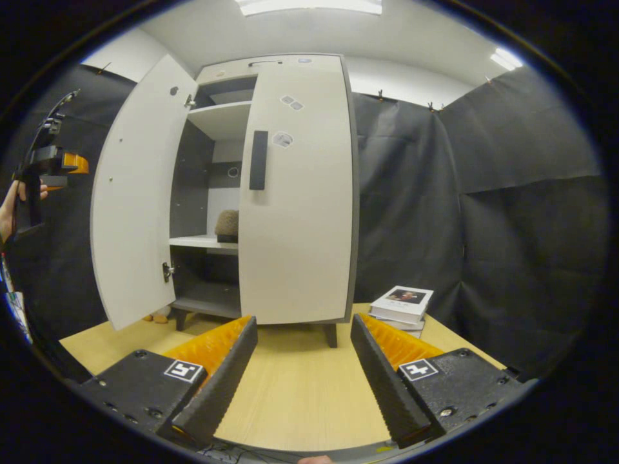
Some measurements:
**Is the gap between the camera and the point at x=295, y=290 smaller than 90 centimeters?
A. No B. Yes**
B

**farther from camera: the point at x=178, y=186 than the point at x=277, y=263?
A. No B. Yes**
B

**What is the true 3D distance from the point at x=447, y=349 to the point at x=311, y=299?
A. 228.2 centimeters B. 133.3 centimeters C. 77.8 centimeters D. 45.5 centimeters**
D

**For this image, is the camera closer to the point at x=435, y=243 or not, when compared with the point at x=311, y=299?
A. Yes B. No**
B

